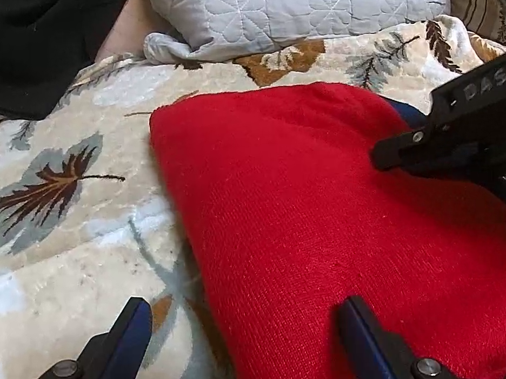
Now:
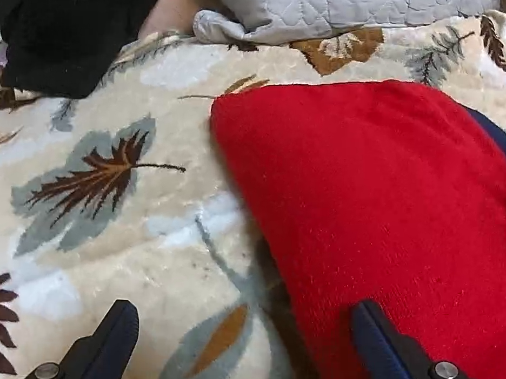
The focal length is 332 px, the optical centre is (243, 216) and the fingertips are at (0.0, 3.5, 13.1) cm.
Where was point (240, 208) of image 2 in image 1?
[170, 209]
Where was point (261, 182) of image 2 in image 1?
[190, 185]
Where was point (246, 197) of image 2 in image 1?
[177, 200]
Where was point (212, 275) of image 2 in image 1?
[141, 269]
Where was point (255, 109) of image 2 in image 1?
[186, 118]
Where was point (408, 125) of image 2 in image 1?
[328, 123]
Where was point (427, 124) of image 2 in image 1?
[347, 120]
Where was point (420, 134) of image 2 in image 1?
[338, 130]
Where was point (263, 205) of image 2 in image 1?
[191, 206]
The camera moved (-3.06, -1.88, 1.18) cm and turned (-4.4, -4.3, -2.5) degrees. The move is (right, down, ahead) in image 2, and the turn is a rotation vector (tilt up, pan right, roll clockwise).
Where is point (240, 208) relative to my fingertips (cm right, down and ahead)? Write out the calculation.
Same point in image 1: (170, 209)
Lens distortion: small
With the camera's turn undone = (170, 209) rotated by (4.4, 4.3, 2.5) degrees = (196, 181)
Disparity in x = 196 − 240 = -44 px
Pixels from centre = 196 − 243 = -47 px
Depth = (focal length × move right − pixels from centre × move ahead) ÷ disparity = (332 × (-3.06) − (-47) × 1.18) ÷ (-44) = (-1015.92 − (-55.46)) ÷ (-44) = -960.46 ÷ (-44) = 21.8 cm
Right of the camera = (x − centre x) × depth ÷ focal length = (240 − 243) × 21.8 ÷ 332 = -0.2 cm
Down from the camera = (y − centre y) × depth ÷ focal length = (208 − 216) × 21.8 ÷ 332 = -0.5 cm
Offset = (right, down, depth) − fingertips = (-0.2, -0.5, 21.8) − (0.0, 3.5, 13.1) = (-0.2, -4.0, 8.7) cm
Would the fingertips close on that exact spot? no
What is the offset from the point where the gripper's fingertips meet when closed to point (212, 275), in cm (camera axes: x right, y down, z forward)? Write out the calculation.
Same point in image 1: (141, 269)
Lens distortion: too large to triangulate
Estimated depth ≈ 18.7 cm
Right of the camera = (x − centre x) × depth ÷ focal length = (212 − 243) × 18.7 ÷ 332 = -1.7 cm
Down from the camera = (y − centre y) × depth ÷ focal length = (275 − 216) × 18.7 ÷ 332 = 3.3 cm
Offset = (right, down, depth) − fingertips = (-1.7, 3.3, 18.7) − (0.0, 3.5, 13.1) = (-1.7, -0.2, 5.6) cm
Would the fingertips close on that exact spot? no
